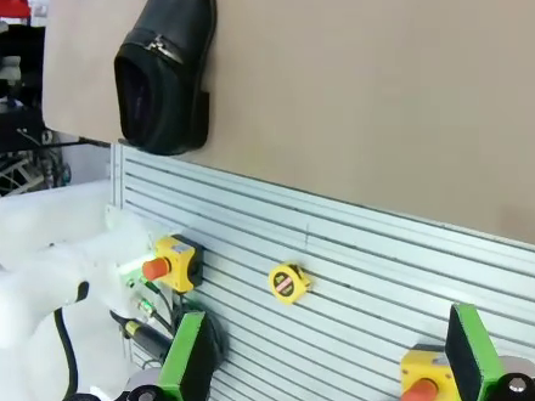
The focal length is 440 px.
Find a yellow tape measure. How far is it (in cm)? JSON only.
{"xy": [289, 283], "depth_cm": 64.8}
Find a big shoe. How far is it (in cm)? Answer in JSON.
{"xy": [162, 55], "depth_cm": 44.8}
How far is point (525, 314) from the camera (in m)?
0.485
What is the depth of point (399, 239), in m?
0.565
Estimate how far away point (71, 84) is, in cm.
70.2
